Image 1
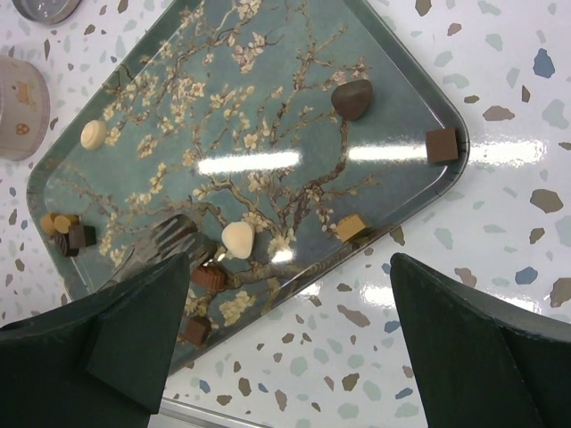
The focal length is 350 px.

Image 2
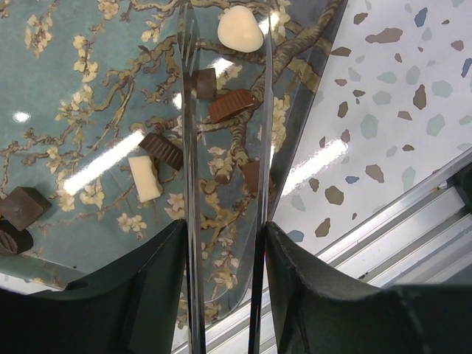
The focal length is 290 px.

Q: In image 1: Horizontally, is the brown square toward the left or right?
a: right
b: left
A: a
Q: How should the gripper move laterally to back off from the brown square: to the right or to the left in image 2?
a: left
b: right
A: b
